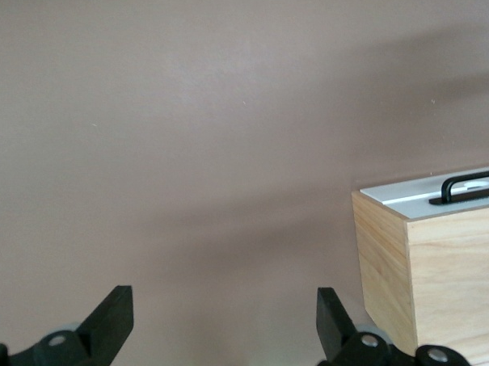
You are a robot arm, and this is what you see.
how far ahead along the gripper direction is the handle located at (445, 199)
284 millimetres
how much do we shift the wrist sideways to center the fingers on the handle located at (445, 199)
297 millimetres to the right
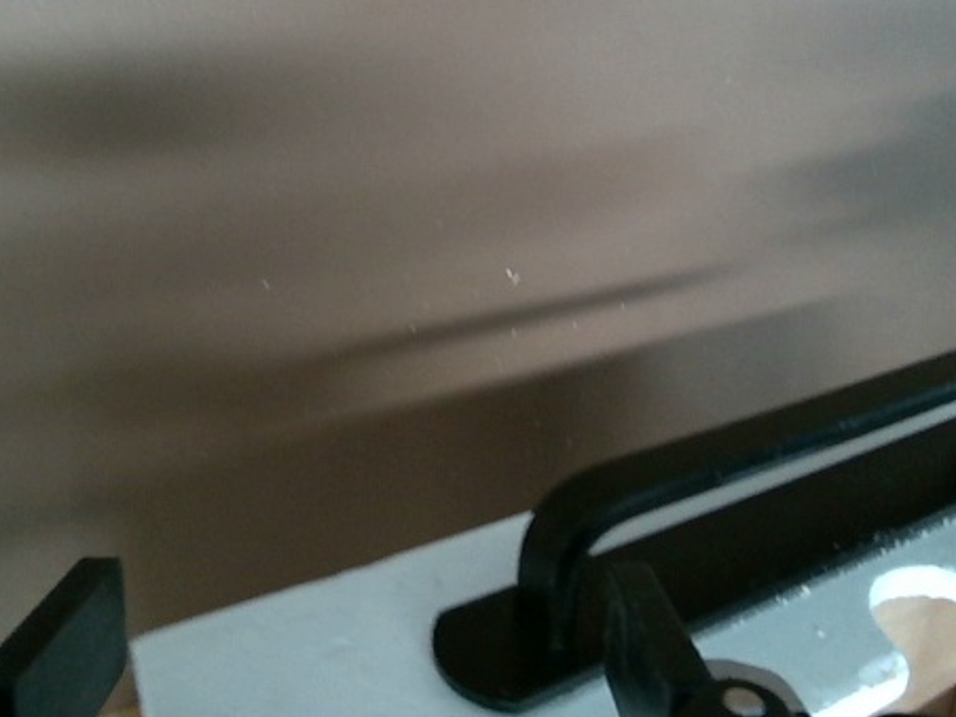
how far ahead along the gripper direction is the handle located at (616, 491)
14 millimetres
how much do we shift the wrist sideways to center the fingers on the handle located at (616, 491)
53 millimetres to the right
